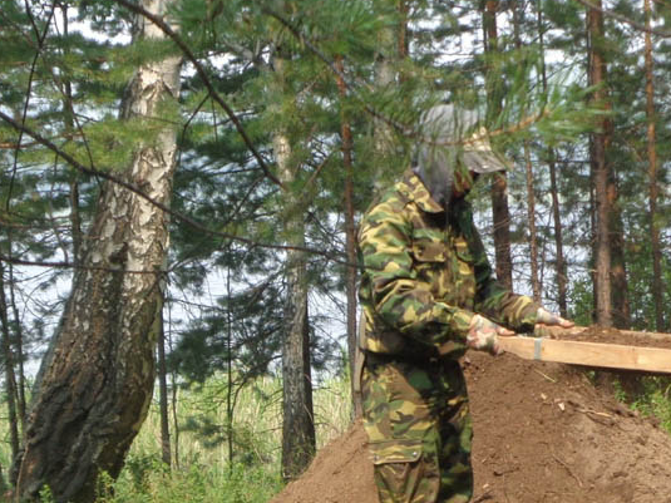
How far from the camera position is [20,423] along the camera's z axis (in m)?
26.4

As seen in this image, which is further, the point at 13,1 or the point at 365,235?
the point at 365,235

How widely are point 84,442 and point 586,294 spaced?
44.8 feet

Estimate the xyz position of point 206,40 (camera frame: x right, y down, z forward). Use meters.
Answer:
(-0.30, -0.50, 2.89)

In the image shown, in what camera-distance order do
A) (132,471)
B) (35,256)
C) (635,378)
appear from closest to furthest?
(35,256), (635,378), (132,471)

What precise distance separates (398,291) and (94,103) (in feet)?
4.80

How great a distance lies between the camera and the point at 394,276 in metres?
4.98

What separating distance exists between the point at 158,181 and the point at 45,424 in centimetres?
221

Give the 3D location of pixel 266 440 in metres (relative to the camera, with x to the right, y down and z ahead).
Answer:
(-1.18, 3.31, 20.37)

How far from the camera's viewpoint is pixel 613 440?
686 centimetres

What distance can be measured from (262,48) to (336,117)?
64cm

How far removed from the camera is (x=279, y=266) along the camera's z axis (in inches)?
757

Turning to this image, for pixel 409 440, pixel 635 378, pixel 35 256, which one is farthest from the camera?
pixel 635 378

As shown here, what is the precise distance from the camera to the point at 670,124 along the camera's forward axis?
63.4ft

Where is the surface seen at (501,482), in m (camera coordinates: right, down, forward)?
(0.95, 1.32, 6.54)

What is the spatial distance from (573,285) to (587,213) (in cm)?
153

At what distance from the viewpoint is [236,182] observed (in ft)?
67.7

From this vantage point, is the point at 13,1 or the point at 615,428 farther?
the point at 615,428

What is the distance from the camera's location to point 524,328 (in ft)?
17.8

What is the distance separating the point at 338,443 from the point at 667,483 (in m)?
2.08

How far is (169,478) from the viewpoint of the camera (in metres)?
9.57

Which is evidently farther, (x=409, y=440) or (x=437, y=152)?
(x=409, y=440)

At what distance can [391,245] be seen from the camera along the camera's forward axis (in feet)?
16.5
